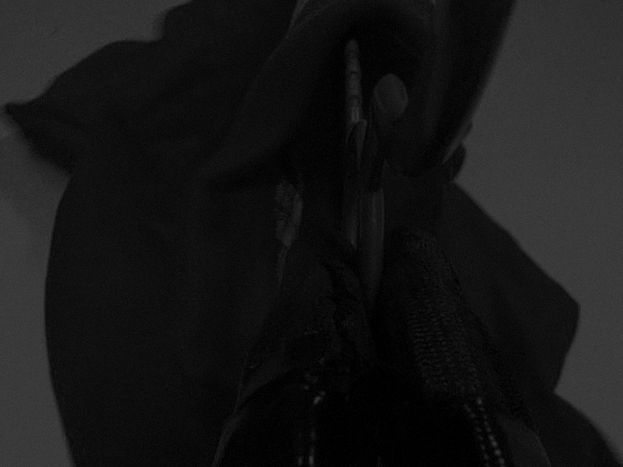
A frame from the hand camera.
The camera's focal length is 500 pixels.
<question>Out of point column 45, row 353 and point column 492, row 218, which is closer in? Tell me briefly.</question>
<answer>Point column 45, row 353.</answer>
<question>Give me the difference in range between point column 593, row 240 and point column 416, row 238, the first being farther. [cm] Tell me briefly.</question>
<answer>Looks like 20.5 centimetres.</answer>
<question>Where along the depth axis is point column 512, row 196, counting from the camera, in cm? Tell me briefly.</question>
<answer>Approximately 31.5 centimetres.</answer>
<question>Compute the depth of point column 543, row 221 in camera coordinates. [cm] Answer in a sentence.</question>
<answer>I'd estimate 29.9 centimetres.</answer>
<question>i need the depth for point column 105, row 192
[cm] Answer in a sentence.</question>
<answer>Point column 105, row 192 sits about 22.9 centimetres away.</answer>
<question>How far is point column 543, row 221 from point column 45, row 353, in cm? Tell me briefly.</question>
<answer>Around 27.3 centimetres.</answer>
